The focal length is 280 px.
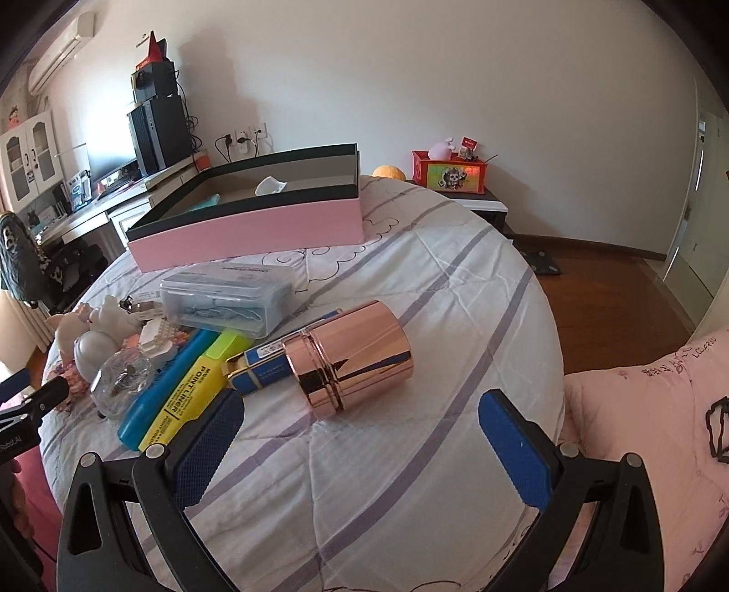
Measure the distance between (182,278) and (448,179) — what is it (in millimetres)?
1269

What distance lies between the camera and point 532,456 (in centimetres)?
6.4

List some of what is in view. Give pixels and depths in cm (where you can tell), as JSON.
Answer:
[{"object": "clear plastic case", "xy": [228, 301]}, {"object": "glass bottle", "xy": [121, 383]}, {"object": "rose-gold cylinder", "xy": [356, 360], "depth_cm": 12.2}, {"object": "pink open box", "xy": [246, 228], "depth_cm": 24.9}, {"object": "blue tube", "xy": [274, 364], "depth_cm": 15.3}, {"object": "yellow highlighter", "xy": [192, 392], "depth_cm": 13.8}]

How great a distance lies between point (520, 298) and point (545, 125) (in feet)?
5.35

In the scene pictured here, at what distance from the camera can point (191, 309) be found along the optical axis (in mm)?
166

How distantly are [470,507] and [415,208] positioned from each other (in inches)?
11.84

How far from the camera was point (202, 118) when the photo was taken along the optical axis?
105.6 centimetres

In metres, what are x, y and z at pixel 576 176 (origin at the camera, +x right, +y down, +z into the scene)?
(1.368, -0.858, 1.218)

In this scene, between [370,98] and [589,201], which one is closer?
[370,98]

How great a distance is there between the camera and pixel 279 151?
1.24 meters

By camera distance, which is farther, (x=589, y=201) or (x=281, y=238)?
(x=589, y=201)

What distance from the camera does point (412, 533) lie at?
0.09 m

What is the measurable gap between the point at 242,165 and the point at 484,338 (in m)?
0.46

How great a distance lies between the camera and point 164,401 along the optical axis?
135mm

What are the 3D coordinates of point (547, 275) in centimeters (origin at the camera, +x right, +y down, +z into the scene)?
(108.7, -21.2, 135.2)

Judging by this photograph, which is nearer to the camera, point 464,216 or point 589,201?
point 464,216

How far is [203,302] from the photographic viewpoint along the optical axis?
0.536 feet

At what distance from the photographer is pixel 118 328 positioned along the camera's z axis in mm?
158
